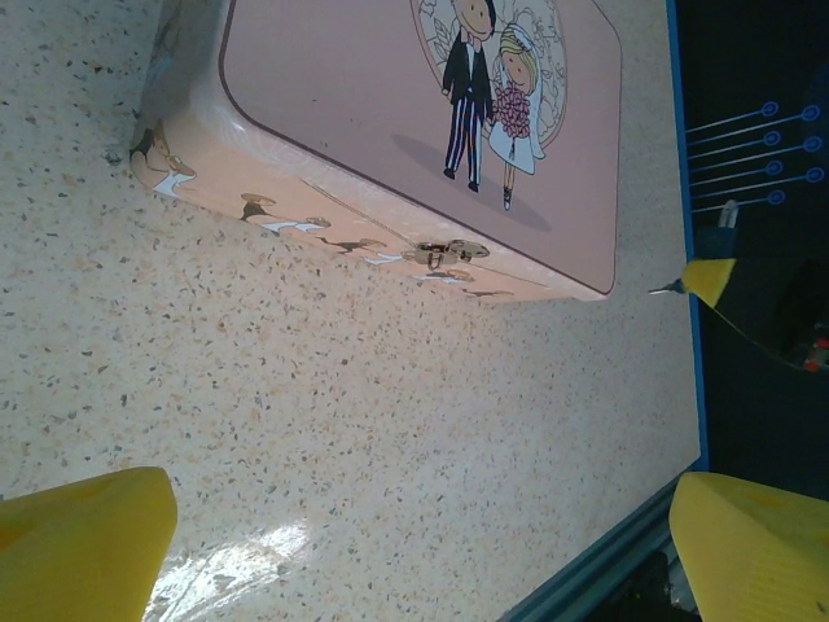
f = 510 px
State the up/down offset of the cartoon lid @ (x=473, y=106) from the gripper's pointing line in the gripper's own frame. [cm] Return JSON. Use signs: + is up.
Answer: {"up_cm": 5.3}
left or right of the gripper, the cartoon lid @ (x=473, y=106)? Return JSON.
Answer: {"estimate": "right"}
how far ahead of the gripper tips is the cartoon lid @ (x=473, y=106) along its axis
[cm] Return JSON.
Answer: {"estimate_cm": 16.0}
